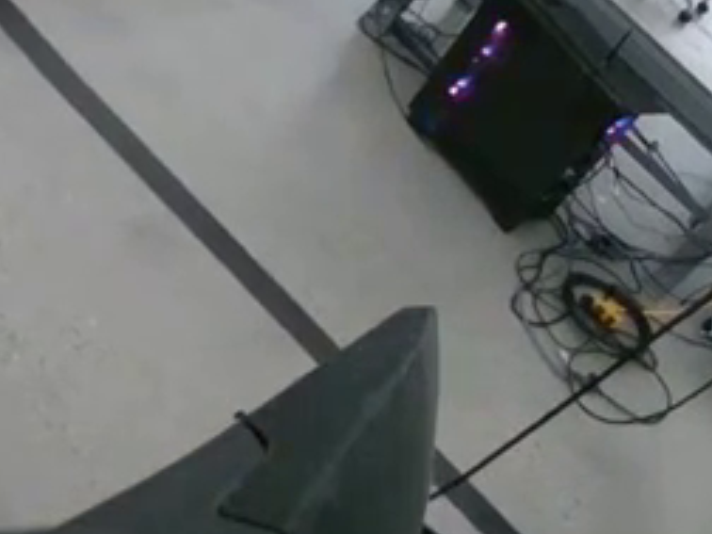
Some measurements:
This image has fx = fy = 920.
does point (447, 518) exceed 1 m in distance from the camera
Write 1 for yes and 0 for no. 1
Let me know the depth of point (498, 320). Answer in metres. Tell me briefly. Relative to the camera, point (498, 320) sits at a depth of 2.15 m.
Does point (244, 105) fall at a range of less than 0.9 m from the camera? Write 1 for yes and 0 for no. 0
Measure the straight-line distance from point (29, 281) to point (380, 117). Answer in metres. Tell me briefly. The vector from point (29, 281) to point (380, 117) has a length of 1.10 m.
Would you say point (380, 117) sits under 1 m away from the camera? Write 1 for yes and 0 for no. 0
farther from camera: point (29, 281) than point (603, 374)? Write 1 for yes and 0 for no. 0
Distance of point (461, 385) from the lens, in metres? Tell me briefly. From where the picture was taken, point (461, 385) is about 1.95 m away.
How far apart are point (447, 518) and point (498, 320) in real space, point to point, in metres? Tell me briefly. In the real scene, point (447, 518) and point (498, 320) are separated by 0.57 m, point to point.
